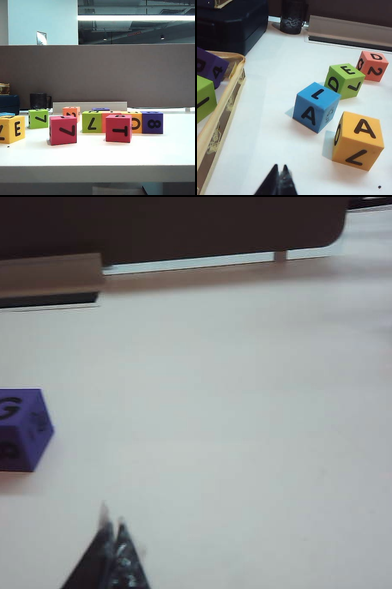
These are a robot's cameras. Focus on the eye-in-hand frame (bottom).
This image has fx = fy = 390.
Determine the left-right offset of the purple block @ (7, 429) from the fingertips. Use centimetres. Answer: left by 10.7 cm
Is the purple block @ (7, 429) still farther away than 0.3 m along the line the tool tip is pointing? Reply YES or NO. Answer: NO
